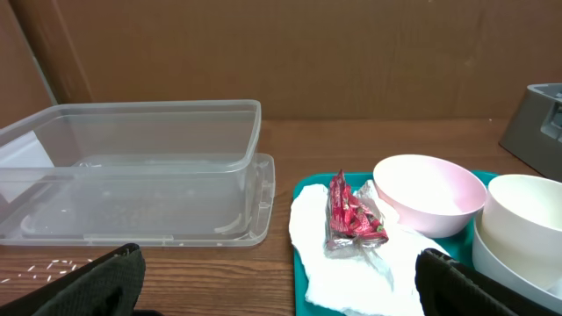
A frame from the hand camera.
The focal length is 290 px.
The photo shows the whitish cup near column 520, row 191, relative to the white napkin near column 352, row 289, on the right.
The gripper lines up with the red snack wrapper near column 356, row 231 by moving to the right.
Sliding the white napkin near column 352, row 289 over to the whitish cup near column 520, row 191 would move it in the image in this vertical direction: up.
